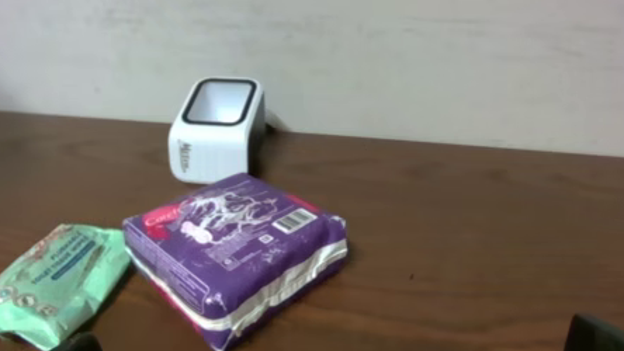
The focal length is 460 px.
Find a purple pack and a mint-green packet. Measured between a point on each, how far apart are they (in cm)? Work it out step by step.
Purple pack: pixel (238, 244), depth ~ 31.0 cm
Mint-green packet: pixel (51, 289), depth ~ 31.4 cm
Offset in the image plane ~ 13.5 cm
Depth offset = 31.4 - 31.0 = 0.4 cm
Straight-line distance = sqrt(offset in the image plane**2 + depth offset**2) = sqrt(13.5**2 + 0.4**2) = 13.5 cm
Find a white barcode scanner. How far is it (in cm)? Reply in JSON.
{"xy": [217, 132], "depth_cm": 46.9}
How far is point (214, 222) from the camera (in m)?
0.327
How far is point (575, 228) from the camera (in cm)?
43.2
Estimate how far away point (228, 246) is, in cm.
30.9
